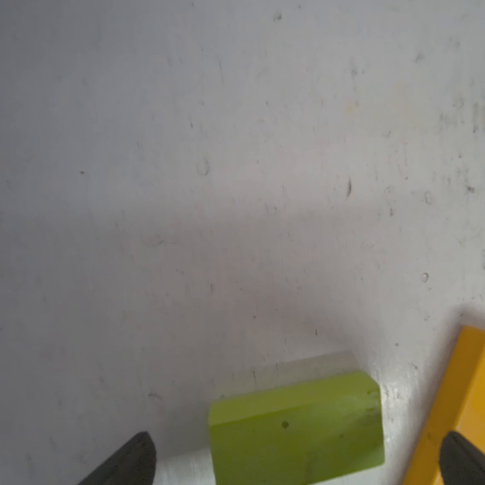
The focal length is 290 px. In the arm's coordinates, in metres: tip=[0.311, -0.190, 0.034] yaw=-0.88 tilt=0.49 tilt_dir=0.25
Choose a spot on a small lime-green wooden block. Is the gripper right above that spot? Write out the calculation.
Small lime-green wooden block: pixel (293, 430)
Where the gripper would land: (281, 434)
Gap right in the picture ≈ 0.005 m
Gap up in the picture ≈ 0.001 m
Picture right, in the arm's axes = (cos(yaw), sin(yaw)) = (cos(-0.88), sin(-0.88)) = (0.637, -0.771)
Picture up, in the arm's axes = (-sin(yaw), cos(yaw)) = (0.771, 0.637)
Move = gap right * picture right + gap up * picture up = 0.005 * (0.637, -0.771) + 0.001 * (0.771, 0.637) = (0.004, -0.003) m
Goal = tip + move = (0.311, -0.190) + (0.004, -0.003) = (0.315, -0.193) m
Distance to move = sqrt(0.004^2 + (-0.003)^2) = 0.005 m
Lined up (within 0.02 m)? 0.005 < 0.02, so yes
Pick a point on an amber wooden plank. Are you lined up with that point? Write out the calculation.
Amber wooden plank: pixel (482, 402)
Where the gripper would land: (281, 434)
Gap right in the picture ≈ 0.082 m
Gap up in the picture ≈ 0.002 m
Picture right, in the arm's axes = (cos(yaw), sin(yaw)) = (cos(-0.88), sin(-0.88)) = (0.637, -0.771)
Picture up, in the arm's axes = (-sin(yaw), cos(yaw)) = (0.771, 0.637)
Move = gap right * picture right + gap up * picture up = 0.082 * (0.637, -0.771) + 0.002 * (0.771, 0.637) = (0.054, -0.062) m
Goal = tip + move = (0.311, -0.190) + (0.054, -0.062) = (0.365, -0.252) m
Distance to move = sqrt(0.054^2 + (-0.062)^2) = 0.082 m
Lined up (within 0.02 m)? 0.082 >= 0.02, so no
